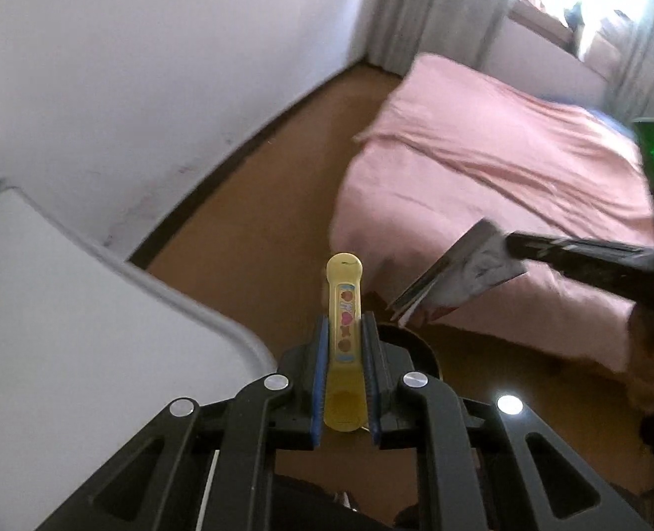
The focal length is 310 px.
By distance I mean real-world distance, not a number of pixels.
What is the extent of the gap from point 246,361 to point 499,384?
99.1 cm

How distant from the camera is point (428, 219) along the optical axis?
59.6 cm

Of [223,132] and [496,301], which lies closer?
[496,301]

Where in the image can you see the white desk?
(66, 303)

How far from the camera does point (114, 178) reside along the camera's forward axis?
633mm

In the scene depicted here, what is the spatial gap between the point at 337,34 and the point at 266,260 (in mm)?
1571

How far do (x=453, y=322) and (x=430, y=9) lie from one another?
265.8 centimetres

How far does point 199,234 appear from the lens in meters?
1.03

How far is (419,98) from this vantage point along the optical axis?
1.05 metres

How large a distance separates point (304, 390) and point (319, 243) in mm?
1026

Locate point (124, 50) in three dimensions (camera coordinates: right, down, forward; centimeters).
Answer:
(-46.3, -46.6, 43.8)

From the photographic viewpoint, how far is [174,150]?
2.718 ft

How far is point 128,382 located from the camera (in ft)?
0.46

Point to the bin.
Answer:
(415,348)

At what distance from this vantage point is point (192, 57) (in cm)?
66.5

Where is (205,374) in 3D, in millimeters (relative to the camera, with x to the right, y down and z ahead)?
(-68, 62, 155)

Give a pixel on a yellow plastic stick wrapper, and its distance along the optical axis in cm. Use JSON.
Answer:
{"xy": [345, 308], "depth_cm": 12.3}

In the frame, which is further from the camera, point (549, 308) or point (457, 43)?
point (457, 43)

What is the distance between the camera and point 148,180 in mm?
775

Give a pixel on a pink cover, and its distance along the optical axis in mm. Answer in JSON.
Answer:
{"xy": [504, 204], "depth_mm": 745}

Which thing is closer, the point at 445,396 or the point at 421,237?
the point at 445,396
